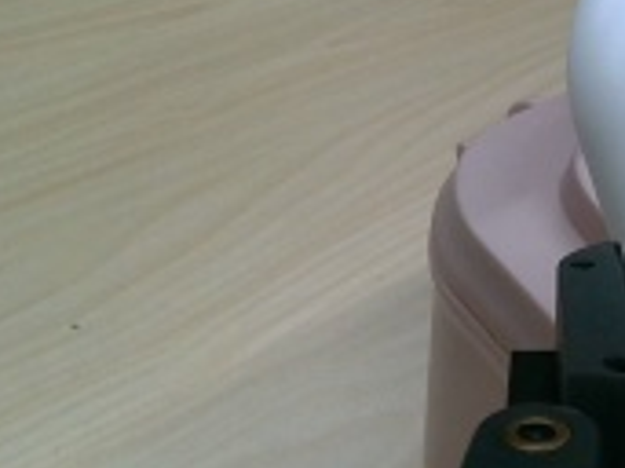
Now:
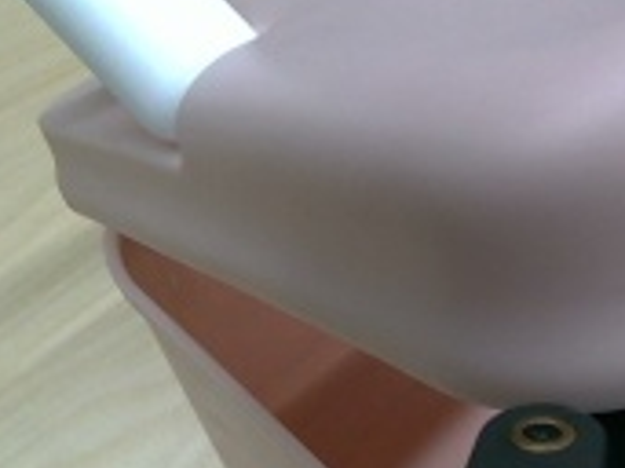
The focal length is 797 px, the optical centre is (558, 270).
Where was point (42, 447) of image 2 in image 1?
[260, 432]
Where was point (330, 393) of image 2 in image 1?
hidden
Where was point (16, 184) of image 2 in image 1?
[248, 176]
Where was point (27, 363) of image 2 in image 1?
[251, 349]
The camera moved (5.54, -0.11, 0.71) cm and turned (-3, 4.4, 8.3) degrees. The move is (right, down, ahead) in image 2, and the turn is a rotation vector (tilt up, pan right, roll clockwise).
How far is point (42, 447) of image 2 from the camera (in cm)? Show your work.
In image 1: (260, 432)
Lens distortion: too large to triangulate
Depth ~ 26.0 cm
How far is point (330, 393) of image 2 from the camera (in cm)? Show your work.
In image 1: hidden, so can't triangulate
Depth ~ 28.5 cm
